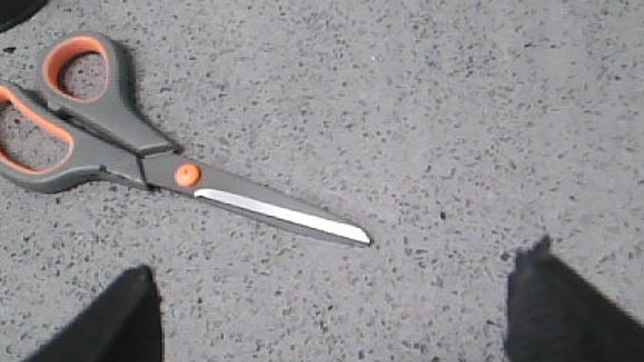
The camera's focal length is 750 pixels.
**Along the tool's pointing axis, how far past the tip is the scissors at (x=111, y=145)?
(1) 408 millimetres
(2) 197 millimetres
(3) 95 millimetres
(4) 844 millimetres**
2

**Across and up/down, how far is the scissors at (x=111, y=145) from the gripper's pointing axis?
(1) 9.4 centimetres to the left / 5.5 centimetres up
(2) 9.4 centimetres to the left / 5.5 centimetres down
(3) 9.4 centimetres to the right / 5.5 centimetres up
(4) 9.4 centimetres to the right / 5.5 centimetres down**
2

